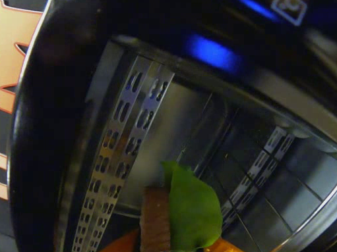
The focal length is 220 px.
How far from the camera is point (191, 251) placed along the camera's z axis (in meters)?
0.10

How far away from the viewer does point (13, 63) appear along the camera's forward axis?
41.9 cm

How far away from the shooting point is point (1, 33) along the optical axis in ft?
1.23

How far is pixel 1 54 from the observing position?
400 mm

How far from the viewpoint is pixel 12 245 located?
0.61 m

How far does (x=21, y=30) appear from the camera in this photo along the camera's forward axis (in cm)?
38.7

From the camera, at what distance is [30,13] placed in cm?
37.3

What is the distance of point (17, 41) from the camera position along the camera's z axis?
398 mm
